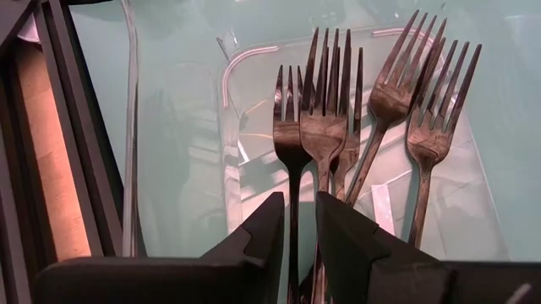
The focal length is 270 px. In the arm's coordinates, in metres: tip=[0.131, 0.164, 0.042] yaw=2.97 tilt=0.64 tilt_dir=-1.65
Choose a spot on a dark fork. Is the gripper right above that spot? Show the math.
Dark fork: pixel (293, 156)
Going straight down, the gripper lands at: (297, 211)
Gap right in the image: about -0.001 m
Gap up in the image: about 0.028 m
Image right, in the arm's axes = (cos(yaw), sin(yaw)) = (cos(2.97), sin(2.97)) = (-0.985, 0.171)
Image up, in the arm's axes = (-sin(yaw), cos(yaw)) = (-0.171, -0.985)
Move = gap right * image right + gap up * image up = -0.001 * (-0.985, 0.171) + 0.028 * (-0.171, -0.985) = (-0.004, -0.028) m
Goal = tip + move = (0.131, 0.164) + (-0.004, -0.028) = (0.127, 0.136) m
Distance to move = sqrt((-0.004)^2 + (-0.028)^2) = 0.028 m
Lined up (within 0.02 m)? 0.028 >= 0.02, so no
